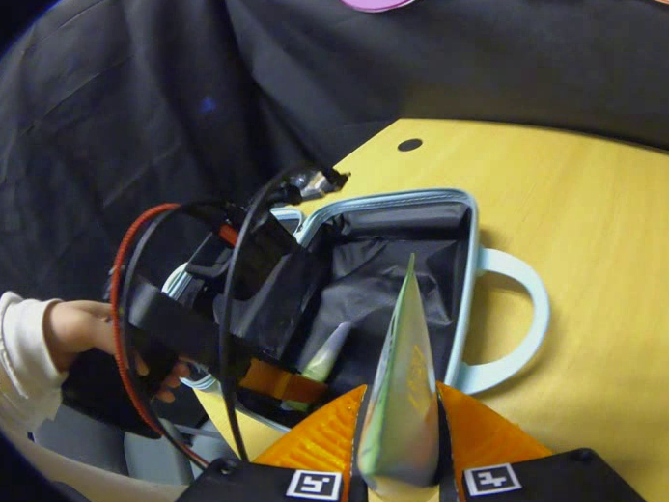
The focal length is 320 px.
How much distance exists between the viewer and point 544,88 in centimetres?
36.5

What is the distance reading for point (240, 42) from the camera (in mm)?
618

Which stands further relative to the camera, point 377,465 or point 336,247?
point 336,247

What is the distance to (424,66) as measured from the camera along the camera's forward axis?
493 mm

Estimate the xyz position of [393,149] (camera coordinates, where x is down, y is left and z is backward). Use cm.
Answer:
(-25.0, -11.9, -62.3)

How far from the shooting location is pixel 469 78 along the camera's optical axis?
0.456 metres

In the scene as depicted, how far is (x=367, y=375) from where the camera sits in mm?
295

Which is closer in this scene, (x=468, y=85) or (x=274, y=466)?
(x=274, y=466)

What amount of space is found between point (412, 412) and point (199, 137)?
871mm

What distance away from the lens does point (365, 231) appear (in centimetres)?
41.7

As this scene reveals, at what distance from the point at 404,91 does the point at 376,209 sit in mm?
403

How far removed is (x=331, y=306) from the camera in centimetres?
37.7

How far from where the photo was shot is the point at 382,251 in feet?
1.304

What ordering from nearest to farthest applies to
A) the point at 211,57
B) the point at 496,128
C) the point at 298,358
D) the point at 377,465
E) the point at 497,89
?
1. the point at 377,465
2. the point at 298,358
3. the point at 497,89
4. the point at 496,128
5. the point at 211,57

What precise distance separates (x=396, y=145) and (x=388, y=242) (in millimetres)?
343

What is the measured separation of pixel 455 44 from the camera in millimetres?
408

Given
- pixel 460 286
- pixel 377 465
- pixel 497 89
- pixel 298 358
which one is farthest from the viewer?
pixel 497 89

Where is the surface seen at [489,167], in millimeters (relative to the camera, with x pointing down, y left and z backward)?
(-161, -252, -448)

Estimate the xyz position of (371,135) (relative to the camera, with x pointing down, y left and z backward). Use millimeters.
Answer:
(-356, -88, -782)

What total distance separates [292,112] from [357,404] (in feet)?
2.833

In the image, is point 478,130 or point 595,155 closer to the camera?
point 595,155

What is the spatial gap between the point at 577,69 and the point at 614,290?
0.400m

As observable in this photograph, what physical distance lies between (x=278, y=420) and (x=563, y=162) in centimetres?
56.2
